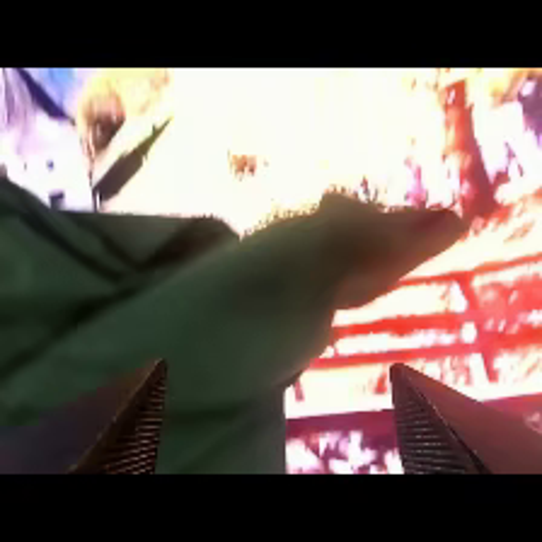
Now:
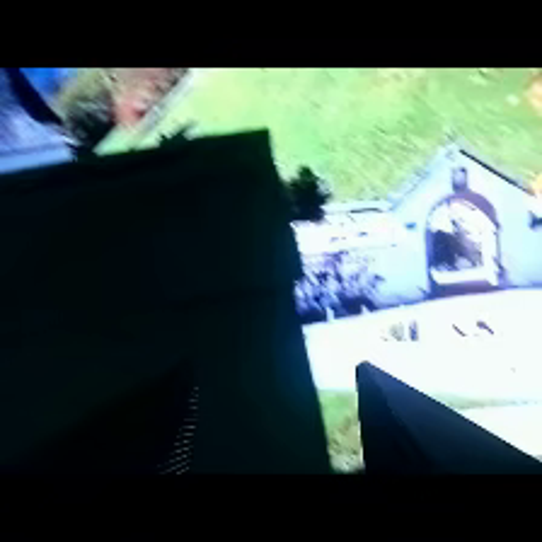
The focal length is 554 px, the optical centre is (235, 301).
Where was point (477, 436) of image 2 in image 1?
on the gripper
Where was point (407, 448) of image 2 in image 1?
on the gripper
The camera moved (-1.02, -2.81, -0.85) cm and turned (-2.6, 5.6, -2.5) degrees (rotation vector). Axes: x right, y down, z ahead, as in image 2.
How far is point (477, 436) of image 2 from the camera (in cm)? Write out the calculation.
Match in image 1: it moves with the camera, so can't triangulate
Depth ≈ 11.9 cm
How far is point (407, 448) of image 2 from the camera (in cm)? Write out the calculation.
Match in image 1: it moves with the camera, so can't triangulate
Depth ≈ 13.7 cm
